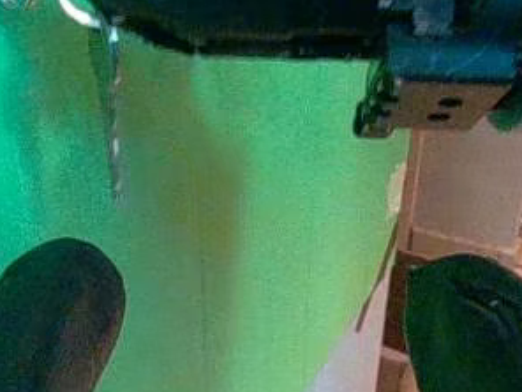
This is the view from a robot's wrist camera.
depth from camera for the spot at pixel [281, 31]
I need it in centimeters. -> 16.3 cm
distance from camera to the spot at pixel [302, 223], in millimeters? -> 398 mm
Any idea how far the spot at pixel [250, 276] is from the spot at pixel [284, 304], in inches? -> 2.4 in
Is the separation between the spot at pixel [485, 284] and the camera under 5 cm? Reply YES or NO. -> NO
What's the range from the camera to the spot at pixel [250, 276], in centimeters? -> 35.0 cm
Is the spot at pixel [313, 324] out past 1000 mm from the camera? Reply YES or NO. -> NO
